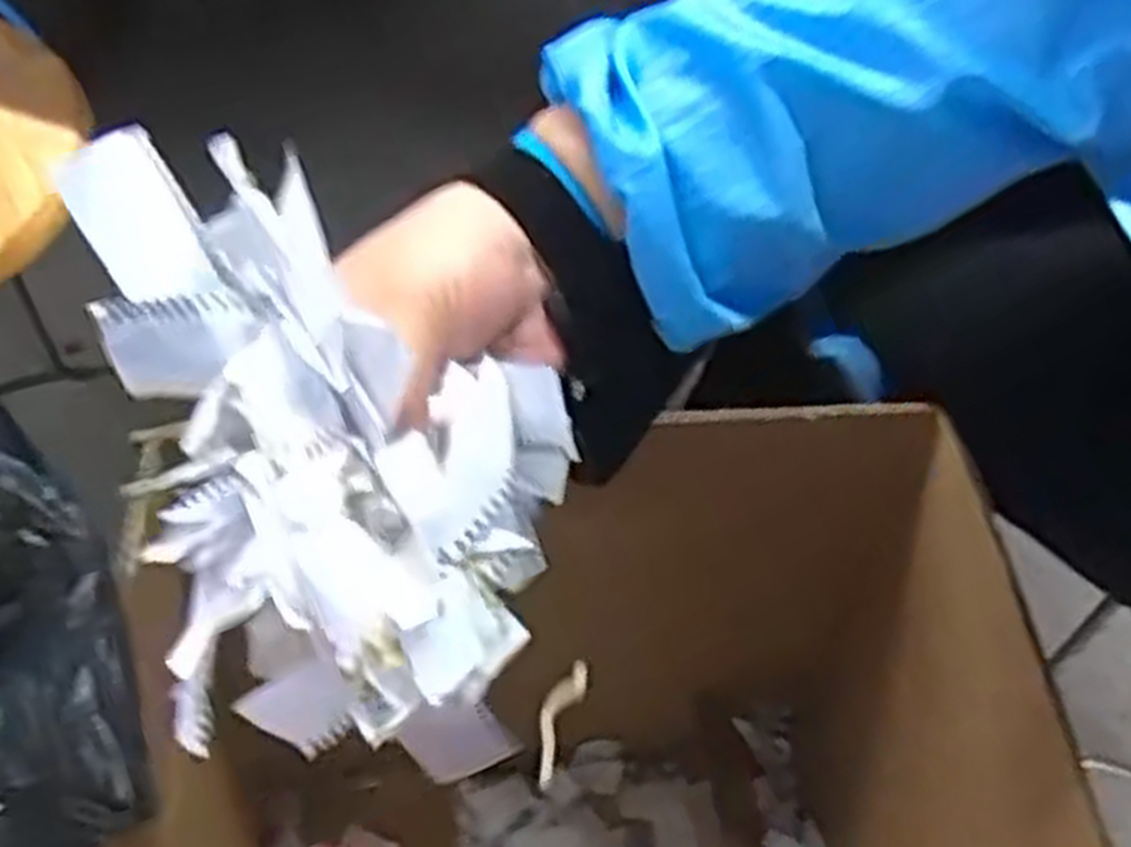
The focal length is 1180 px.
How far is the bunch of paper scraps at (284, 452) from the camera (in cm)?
32.5
